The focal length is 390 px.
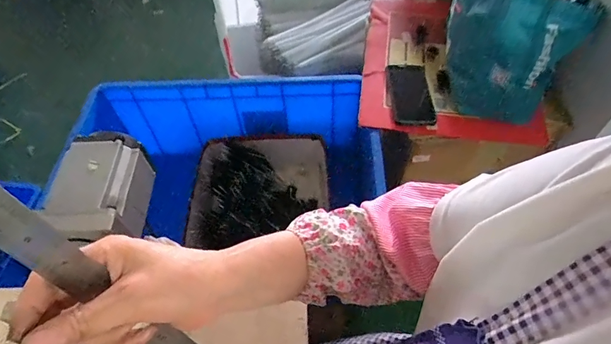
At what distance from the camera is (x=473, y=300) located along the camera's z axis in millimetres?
282

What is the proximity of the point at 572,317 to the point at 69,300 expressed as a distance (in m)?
0.297

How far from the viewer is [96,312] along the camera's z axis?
23.7 cm

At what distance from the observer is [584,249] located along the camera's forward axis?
21.5 cm

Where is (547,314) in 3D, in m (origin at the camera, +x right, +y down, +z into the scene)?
(0.135, 0.079, 0.218)

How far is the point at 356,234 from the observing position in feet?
1.220

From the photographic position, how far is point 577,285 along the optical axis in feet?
0.694

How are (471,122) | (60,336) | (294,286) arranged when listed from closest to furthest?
1. (60,336)
2. (294,286)
3. (471,122)

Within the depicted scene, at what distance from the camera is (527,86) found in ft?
2.097

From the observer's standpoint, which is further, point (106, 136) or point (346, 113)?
point (346, 113)

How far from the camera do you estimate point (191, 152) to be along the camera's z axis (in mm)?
1030

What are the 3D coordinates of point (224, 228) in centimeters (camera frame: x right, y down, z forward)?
(-15.5, 10.8, 74.6)

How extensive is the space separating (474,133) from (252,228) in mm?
443

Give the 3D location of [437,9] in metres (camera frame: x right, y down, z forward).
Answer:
(0.277, -0.343, 0.824)

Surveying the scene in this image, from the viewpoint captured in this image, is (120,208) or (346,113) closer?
(120,208)

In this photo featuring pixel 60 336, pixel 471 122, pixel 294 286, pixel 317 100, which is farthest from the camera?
pixel 317 100

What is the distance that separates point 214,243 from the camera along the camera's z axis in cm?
74.5

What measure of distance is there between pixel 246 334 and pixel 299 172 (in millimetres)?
503

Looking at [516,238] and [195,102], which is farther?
[195,102]

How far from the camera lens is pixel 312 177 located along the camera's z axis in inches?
36.28

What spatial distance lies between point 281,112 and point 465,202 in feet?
2.016

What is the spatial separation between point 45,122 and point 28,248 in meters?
1.807

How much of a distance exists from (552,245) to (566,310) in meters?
0.037
